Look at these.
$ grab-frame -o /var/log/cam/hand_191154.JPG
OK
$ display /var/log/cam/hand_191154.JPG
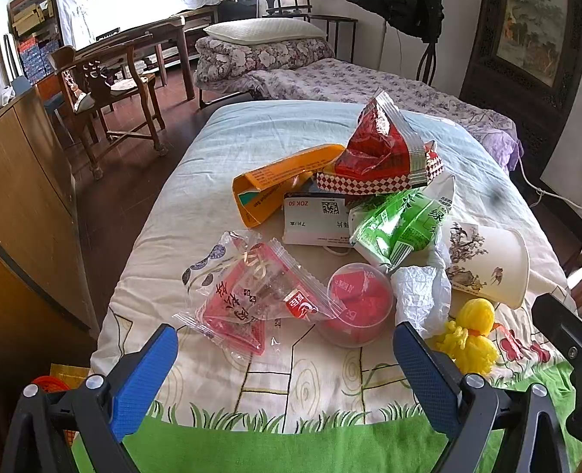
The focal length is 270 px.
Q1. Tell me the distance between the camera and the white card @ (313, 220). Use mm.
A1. 199

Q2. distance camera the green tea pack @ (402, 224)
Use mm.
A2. 190

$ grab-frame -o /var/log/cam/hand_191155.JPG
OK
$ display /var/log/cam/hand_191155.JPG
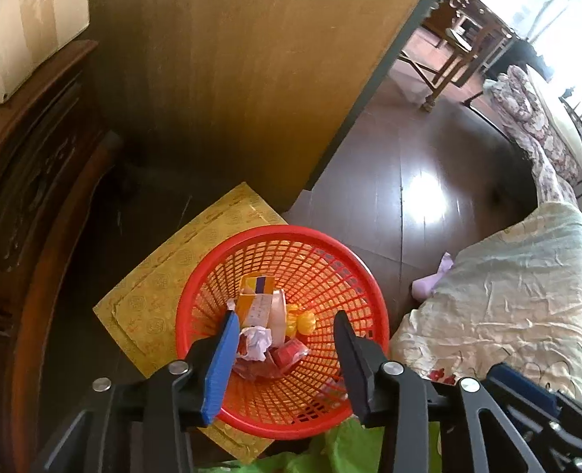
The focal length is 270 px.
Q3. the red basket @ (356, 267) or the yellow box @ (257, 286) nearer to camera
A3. red basket

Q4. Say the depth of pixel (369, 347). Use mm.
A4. 86

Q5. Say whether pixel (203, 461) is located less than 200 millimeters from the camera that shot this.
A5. no

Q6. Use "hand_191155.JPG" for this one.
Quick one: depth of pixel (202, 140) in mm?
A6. 504

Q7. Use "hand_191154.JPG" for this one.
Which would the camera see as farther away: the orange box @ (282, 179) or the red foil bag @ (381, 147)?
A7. orange box

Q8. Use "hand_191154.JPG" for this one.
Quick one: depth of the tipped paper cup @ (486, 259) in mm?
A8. 158

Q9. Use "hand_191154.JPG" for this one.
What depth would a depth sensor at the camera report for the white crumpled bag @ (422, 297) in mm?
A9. 147

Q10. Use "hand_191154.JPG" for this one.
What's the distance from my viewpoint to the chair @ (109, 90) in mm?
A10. 896

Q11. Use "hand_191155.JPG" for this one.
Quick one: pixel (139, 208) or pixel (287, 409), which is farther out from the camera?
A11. pixel (139, 208)

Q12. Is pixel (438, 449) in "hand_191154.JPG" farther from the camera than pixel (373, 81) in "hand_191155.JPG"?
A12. no

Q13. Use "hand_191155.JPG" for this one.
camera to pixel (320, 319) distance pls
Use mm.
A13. 369

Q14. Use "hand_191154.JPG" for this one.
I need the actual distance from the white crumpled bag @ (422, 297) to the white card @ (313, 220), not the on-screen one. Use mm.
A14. 96

